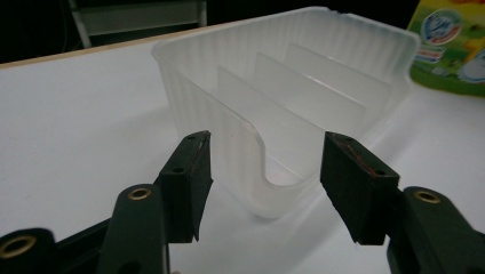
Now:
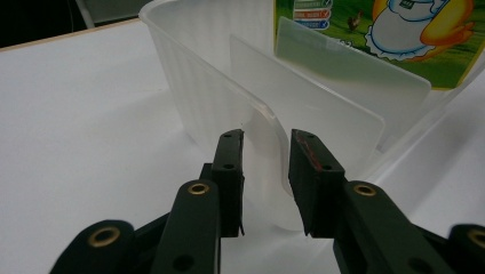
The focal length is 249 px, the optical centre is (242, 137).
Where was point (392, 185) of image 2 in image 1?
hidden
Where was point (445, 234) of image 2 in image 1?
hidden
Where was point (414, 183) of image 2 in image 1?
hidden
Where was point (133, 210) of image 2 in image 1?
hidden
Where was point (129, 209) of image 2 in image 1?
hidden
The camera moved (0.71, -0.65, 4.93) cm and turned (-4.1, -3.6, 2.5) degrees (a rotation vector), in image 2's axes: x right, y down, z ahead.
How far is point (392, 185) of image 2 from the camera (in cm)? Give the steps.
Match in image 1: hidden, so can't triangulate
Estimated depth ≈ 16.8 cm
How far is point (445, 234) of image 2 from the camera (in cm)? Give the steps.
Match in image 1: hidden, so can't triangulate
Estimated depth ≈ 14.2 cm
